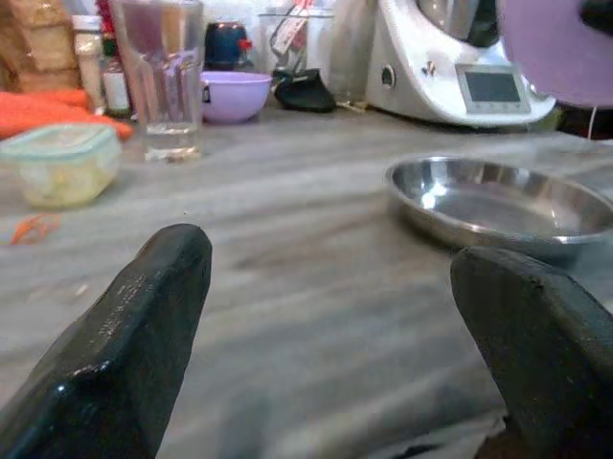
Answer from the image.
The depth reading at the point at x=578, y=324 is 6.3 cm.
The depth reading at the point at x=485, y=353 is 8.9 cm.
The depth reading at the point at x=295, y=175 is 38.2 cm.
